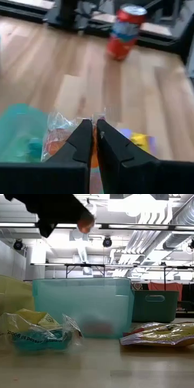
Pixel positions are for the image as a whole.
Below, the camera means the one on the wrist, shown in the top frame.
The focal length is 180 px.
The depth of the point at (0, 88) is 0.325 meters.
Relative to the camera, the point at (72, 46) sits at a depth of 0.479 meters.
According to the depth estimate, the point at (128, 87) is 0.412 meters from the camera.
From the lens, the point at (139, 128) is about 0.340 meters away.
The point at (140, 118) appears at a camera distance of 0.357 meters.
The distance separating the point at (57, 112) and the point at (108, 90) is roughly 0.130 meters.
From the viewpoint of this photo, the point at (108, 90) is 0.390 meters away.
